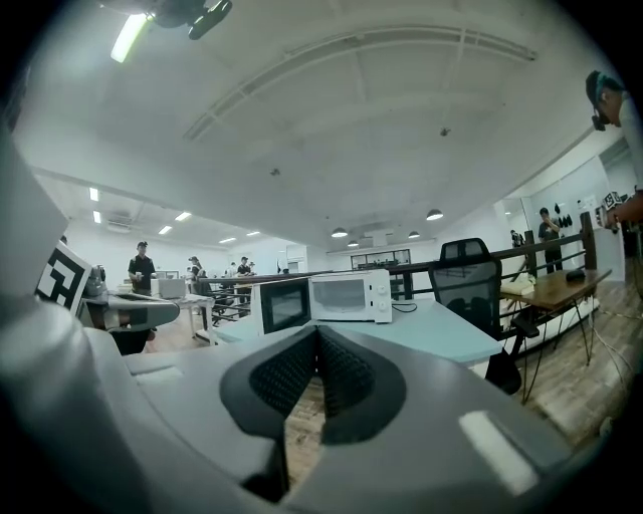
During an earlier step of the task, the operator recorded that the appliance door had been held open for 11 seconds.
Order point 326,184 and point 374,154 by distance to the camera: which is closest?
Point 374,154
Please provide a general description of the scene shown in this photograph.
The photograph shows a wide, bright indoor space with a white ceiling, hanging lamps and several people standing in the background. A white appliance rests on a pale blue table near the centre, with a black mesh office chair to its right. The view is strongly curved at the edges, and a grey gripper occupies the foreground.
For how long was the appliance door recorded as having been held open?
11 seconds.
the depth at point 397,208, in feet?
Around 15.4 ft
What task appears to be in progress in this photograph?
The specific task is not clear, although the gripper is facing a table that holds a microwave.
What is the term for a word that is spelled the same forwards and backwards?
Such a word is called a palindrome.
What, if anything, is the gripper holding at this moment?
Nothing visible.
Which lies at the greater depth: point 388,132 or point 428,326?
Point 388,132
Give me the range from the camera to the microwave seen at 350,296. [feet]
Around 2.7 ft
